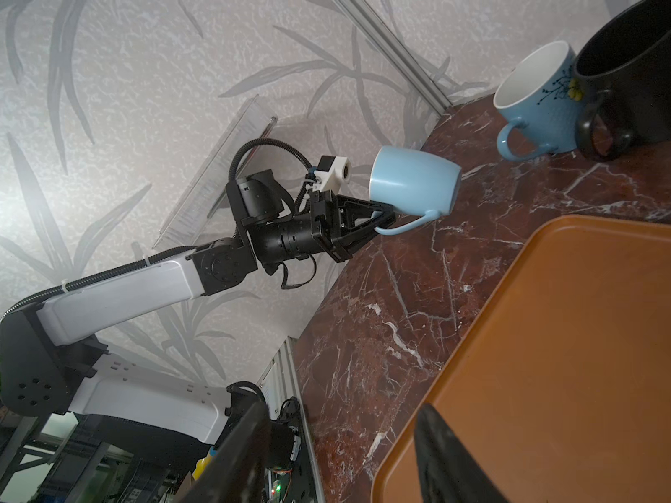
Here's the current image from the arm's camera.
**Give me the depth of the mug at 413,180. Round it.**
35 centimeters

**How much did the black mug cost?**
Can't tell from the photo

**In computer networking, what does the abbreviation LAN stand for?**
Local area network

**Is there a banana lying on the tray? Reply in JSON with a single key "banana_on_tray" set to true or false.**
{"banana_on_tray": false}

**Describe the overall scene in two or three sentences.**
A black and white robot arm holds a light blue mug on its side above a dark reddish, marble-patterned surface. An orange-brown tray lies on the surface, with another blue mug and a black mug near the upper right. The wall behind has pale wallpaper with a grey leaf pattern, and dark gripper fingers show at the bottom edge.

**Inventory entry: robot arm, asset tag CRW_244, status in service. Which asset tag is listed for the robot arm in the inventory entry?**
CRW_244

